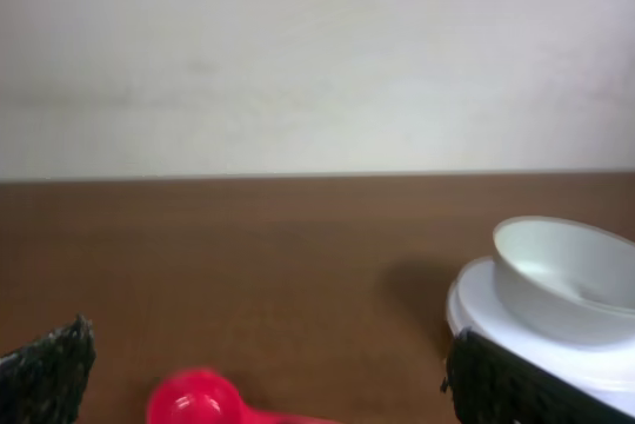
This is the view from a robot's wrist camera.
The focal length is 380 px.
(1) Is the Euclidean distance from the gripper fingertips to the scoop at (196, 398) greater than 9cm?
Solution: yes
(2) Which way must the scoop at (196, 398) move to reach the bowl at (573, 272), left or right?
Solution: right
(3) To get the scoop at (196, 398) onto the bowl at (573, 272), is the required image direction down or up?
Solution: up
